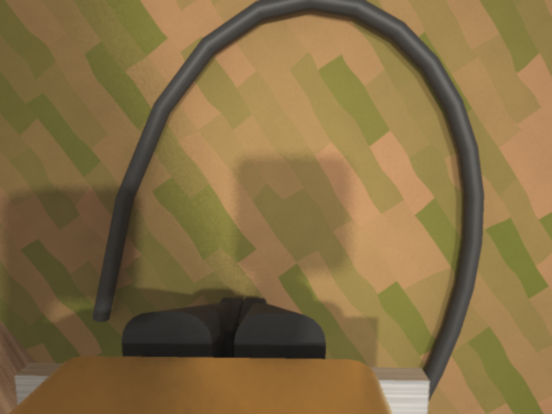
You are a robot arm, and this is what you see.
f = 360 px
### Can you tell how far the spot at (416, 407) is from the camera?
It's about 8 centimeters away.

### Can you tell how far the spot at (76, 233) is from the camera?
It's about 13 centimeters away.

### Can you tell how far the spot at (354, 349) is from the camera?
It's about 14 centimeters away.

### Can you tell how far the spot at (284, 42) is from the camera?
It's about 12 centimeters away.

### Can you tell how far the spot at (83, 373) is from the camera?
It's about 7 centimeters away.

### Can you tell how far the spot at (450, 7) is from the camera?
It's about 12 centimeters away.

